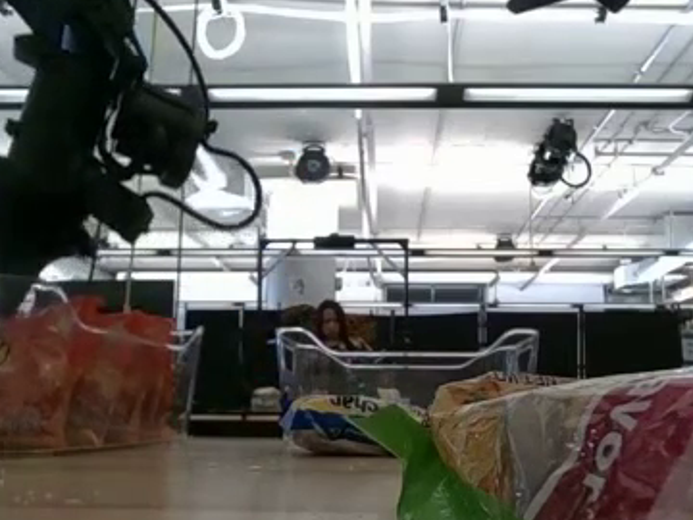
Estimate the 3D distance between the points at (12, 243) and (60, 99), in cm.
11.7
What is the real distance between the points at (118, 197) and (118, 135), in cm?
7.2
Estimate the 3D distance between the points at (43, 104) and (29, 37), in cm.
5.4
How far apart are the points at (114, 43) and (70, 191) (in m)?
0.126
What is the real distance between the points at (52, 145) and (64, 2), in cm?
11.2
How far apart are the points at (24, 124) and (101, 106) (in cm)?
5.9
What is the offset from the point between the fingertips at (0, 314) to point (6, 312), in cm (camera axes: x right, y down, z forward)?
0.6, -0.1, -0.3
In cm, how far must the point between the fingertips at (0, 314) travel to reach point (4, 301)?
1.4
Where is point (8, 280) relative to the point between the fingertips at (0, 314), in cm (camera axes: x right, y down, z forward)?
1.1, -2.6, -0.9
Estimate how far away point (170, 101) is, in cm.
54.4
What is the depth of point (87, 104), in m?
0.493
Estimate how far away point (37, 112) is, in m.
0.478
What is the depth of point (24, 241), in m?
0.474
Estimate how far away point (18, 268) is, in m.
0.472
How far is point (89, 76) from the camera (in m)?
0.494
